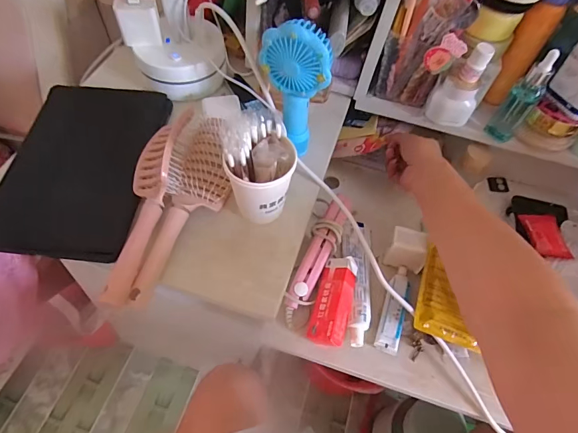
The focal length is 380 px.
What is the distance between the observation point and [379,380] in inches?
17.48

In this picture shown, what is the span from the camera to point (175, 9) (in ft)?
1.63

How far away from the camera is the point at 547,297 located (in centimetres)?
28.3

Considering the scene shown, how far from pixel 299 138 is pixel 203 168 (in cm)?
13.1

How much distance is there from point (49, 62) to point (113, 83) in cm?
23.3

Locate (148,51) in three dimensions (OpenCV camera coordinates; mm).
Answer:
(-187, -220, 502)

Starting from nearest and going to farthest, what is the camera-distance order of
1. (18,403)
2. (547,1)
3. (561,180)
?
(547,1) < (561,180) < (18,403)

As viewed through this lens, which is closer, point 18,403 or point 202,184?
point 202,184

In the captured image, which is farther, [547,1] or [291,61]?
[547,1]

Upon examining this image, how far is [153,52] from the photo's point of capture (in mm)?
502

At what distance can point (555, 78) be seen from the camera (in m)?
0.49

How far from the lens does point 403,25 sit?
18.06 inches

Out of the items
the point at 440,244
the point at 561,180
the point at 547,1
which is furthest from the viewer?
the point at 561,180

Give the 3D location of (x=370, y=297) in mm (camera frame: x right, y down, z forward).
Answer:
(103, 103, 477)

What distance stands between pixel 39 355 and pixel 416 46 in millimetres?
1148

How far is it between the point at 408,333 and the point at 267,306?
20.4 centimetres

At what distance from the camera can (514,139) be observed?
1.711 ft

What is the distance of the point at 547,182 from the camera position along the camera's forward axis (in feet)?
2.07

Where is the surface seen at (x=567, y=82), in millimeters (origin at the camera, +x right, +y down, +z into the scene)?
(348, -167, 471)

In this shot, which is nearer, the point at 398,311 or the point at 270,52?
the point at 270,52

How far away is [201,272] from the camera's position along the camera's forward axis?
0.40 metres

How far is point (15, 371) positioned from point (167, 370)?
14.84 inches

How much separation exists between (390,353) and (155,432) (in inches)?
30.01
